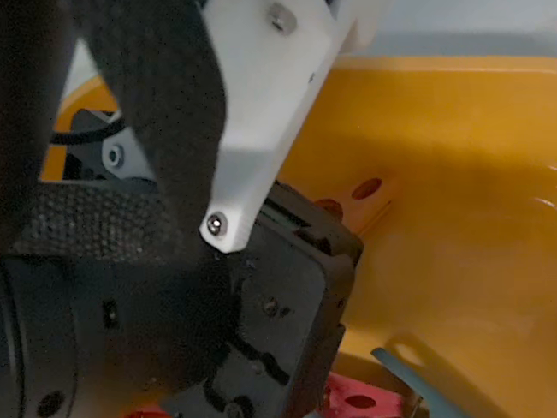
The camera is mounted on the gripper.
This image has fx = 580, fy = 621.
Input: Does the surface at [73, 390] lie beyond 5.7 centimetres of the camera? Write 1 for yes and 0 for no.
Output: 1
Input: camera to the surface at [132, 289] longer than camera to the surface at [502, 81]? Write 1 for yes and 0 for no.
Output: 0
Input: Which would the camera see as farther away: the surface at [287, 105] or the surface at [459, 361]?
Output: the surface at [459, 361]
